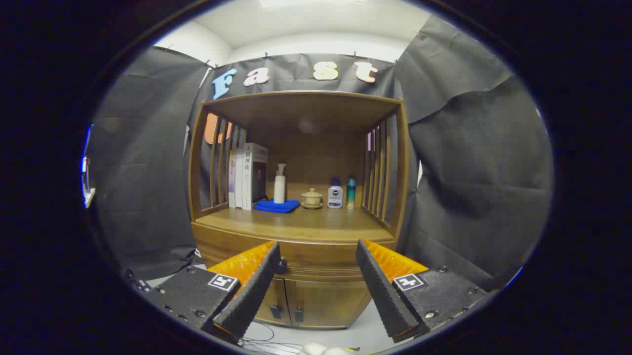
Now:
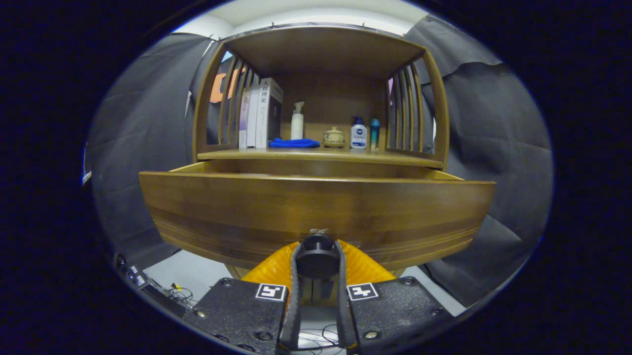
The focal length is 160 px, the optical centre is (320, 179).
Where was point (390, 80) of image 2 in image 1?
[368, 134]
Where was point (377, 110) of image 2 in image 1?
[357, 166]
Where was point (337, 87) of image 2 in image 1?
[318, 145]
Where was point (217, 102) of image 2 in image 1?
[211, 143]
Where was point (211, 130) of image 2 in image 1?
[208, 170]
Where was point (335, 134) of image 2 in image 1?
[311, 198]
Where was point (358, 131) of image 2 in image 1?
[334, 192]
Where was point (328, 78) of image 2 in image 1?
[309, 135]
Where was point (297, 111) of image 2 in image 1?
[280, 173]
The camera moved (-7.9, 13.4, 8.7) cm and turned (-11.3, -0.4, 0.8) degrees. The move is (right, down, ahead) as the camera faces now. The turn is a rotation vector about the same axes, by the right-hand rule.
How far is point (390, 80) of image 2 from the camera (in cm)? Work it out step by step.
Match in image 1: (368, 134)
Lens distortion: too large to triangulate
Estimated depth ≈ 46.7 cm
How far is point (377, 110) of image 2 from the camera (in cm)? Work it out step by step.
Match in image 1: (357, 166)
Lens distortion: too large to triangulate
Estimated depth ≈ 55.8 cm
